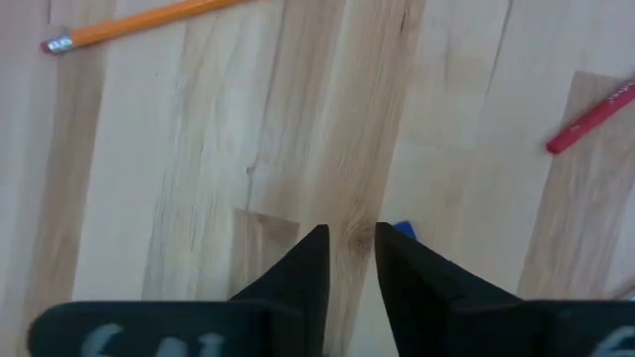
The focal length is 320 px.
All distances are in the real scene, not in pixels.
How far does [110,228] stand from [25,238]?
2.19 inches

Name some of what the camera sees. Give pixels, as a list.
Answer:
- small blue eraser [404,230]

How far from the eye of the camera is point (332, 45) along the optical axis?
17.9cm

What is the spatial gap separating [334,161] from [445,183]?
0.209 ft

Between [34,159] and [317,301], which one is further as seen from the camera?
[34,159]

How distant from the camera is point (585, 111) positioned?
0.174 metres

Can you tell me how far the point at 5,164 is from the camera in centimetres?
19.4

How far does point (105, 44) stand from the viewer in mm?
186

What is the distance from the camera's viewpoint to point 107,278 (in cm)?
19.5

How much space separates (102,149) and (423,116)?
0.188 meters

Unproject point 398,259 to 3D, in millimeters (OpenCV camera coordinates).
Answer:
(20, 20, 83)

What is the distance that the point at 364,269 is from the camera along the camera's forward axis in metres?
0.186

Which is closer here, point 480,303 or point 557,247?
point 480,303

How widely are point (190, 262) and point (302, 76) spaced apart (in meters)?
0.127

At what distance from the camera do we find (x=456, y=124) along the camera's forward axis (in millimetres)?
178

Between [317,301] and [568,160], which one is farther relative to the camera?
[568,160]

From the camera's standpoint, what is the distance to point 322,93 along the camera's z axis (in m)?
0.181

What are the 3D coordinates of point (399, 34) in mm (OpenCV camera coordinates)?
(43, -81, 177)
